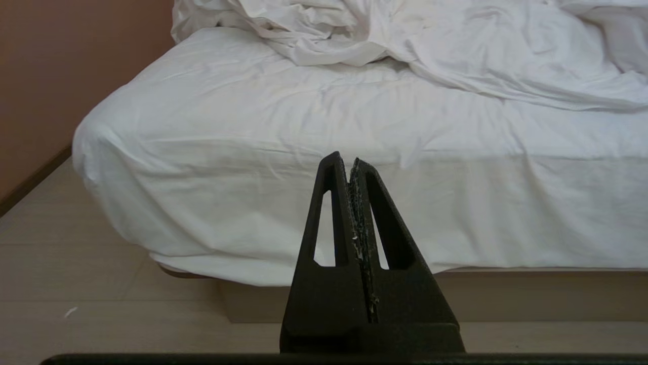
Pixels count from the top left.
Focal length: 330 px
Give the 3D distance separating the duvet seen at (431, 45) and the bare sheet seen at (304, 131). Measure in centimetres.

Estimated: 33.4 cm.

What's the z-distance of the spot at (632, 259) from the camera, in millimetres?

Roughly 546 mm from the viewpoint.

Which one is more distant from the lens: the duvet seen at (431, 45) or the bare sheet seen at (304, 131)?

Farther: the duvet

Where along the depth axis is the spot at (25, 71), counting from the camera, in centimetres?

Looks like 119.3 cm.

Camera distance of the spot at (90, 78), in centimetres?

That's 152.2 cm.

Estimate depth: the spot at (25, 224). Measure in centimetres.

106.8 cm from the camera.

